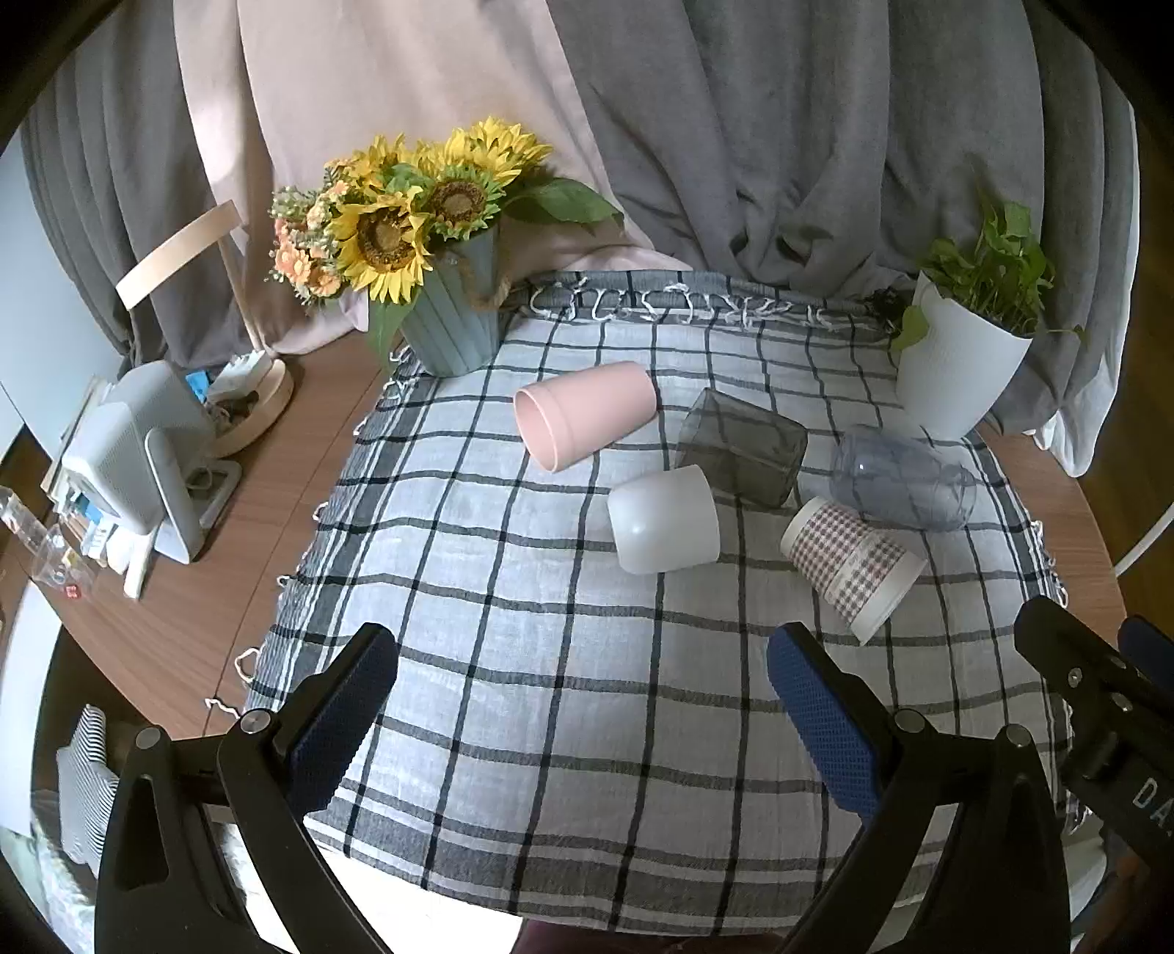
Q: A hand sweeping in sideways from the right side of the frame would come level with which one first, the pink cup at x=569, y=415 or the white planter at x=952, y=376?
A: the white planter
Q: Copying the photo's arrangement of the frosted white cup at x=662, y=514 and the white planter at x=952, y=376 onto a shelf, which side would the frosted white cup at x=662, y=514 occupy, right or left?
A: left
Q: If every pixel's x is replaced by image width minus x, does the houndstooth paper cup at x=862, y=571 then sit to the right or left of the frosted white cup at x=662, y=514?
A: left
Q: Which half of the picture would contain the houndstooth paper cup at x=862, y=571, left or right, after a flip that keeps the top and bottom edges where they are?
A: left
